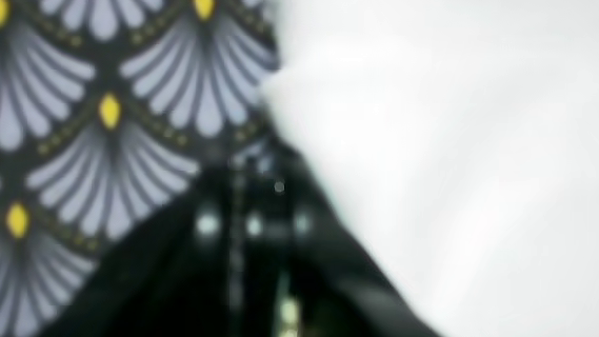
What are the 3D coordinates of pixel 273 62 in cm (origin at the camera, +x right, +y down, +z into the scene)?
(-0.5, -1.9, 10.8)

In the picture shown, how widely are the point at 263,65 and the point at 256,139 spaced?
0.014m

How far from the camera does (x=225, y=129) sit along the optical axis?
0.108 m

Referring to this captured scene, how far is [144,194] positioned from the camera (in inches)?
4.17

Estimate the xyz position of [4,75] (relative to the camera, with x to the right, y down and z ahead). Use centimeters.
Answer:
(-5.3, -1.7, 9.9)

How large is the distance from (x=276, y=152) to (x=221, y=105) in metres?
0.013

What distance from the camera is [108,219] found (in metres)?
0.105

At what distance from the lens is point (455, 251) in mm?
116

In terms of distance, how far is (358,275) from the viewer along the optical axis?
0.274 ft

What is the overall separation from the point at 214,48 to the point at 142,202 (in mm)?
32

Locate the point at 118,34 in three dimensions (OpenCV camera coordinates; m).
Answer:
(-0.033, -0.024, 0.103)

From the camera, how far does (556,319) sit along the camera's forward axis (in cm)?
12.0

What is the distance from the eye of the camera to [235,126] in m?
0.108

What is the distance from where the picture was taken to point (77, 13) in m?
0.101

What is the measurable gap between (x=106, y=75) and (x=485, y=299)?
3.37 inches

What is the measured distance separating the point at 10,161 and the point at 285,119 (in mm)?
51

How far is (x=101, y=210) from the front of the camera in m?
0.104
